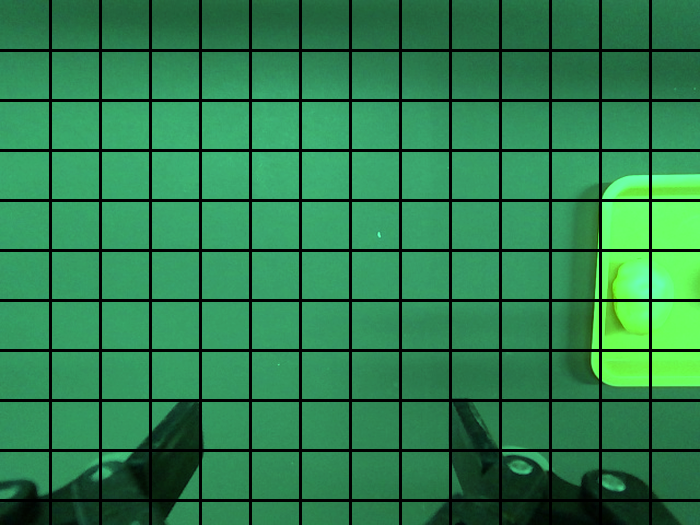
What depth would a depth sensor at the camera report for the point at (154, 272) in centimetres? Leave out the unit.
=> 56.2
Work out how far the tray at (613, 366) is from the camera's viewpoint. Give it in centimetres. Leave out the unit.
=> 54.4
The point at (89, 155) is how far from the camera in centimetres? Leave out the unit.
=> 54.6
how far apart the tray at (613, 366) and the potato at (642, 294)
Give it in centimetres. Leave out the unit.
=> 10.9
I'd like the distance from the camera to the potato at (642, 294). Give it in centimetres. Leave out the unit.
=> 49.3
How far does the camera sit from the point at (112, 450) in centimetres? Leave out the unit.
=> 59.6
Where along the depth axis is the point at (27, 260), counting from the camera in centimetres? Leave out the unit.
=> 56.5
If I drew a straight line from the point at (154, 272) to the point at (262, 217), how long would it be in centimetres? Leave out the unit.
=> 16.5
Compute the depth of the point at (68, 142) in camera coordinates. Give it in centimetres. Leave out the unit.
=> 54.4
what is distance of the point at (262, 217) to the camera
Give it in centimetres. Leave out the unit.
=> 54.9
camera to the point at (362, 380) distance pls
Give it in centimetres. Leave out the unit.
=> 57.2
